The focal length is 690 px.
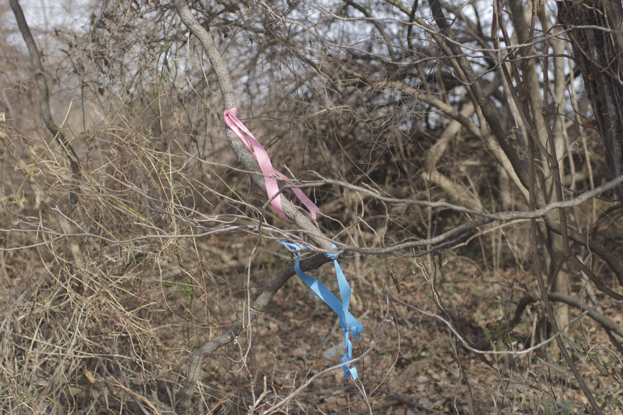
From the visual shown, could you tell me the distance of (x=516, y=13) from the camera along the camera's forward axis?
4.33 metres

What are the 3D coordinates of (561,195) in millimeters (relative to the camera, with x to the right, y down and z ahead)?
(954, -47, 2571)

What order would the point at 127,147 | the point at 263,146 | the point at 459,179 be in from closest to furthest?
the point at 127,147, the point at 263,146, the point at 459,179

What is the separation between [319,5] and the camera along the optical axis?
3.77m

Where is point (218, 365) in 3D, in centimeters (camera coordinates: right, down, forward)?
(-51, 87, 384)

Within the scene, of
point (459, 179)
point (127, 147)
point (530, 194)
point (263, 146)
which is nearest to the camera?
point (530, 194)

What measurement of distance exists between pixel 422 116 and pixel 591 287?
1482mm

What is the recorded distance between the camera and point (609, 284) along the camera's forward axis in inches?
202

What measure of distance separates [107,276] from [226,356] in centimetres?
83

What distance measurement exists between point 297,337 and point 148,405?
2.47 metres

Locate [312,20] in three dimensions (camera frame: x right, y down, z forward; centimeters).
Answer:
(1, -112, 415)

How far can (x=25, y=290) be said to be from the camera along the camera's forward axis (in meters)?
3.65

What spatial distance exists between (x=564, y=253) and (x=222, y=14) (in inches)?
92.3

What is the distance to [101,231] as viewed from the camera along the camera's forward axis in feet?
11.7

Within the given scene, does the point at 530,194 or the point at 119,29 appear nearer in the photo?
the point at 530,194

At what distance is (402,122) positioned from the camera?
3.90 metres

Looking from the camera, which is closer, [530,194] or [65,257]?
[530,194]

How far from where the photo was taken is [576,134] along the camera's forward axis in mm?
5686

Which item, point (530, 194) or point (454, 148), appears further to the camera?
point (454, 148)

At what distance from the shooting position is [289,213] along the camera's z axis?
2733 millimetres

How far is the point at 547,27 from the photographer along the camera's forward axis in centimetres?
262

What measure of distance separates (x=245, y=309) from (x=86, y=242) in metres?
1.08

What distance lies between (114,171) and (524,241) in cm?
323
